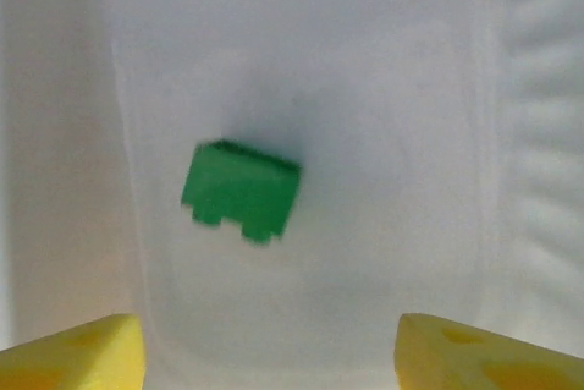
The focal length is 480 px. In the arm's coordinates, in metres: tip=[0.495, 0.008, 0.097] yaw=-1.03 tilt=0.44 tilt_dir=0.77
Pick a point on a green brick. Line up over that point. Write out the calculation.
Green brick: at (242, 185)
Where the gripper would land: (291, 250)
Error right in the image ≈ -0.013 m
Error up in the image ≈ 0.025 m
Image right, in the arm's axes = (cos(yaw), sin(yaw)) = (cos(-1.03), sin(-1.03)) = (0.515, -0.857)
Image up, in the arm's axes = (-sin(yaw), cos(yaw)) = (0.857, 0.515)
Move = error right × image right + error up × image up = -0.013 × (0.515, -0.857) + 0.025 × (0.857, 0.515) = (0.015, 0.024) m
New position = tip + move = (0.495, 0.008) + (0.015, 0.024) = (0.510, 0.032) m
Length of the move = √(0.015² + 0.024²) = 0.028 m
Lined up before the move (within 0.02 m)? 0.028 ≥ 0.02, so no
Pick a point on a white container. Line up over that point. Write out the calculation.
White container: at (427, 32)
Where the gripper would land: (291, 250)
Error right in the image ≈ 0.047 m
Error up in the image ≈ 0.074 m
Image right, in the arm's axes = (cos(yaw), sin(yaw)) = (cos(-1.03), sin(-1.03)) = (0.515, -0.857)
Image up, in the arm's axes = (-sin(yaw), cos(yaw)) = (0.857, 0.515)
Move = error right × image right + error up × image up = 0.047 × (0.515, -0.857) + 0.074 × (0.857, 0.515) = (0.088, -0.002) m
New position = tip + move = (0.495, 0.008) + (0.088, -0.002) = (0.583, 0.006) m
Length of the move = √(0.088² + (-0.002)²) = 0.088 m
Lined up before the move (within 0.02 m)? 0.088 ≥ 0.02, so no
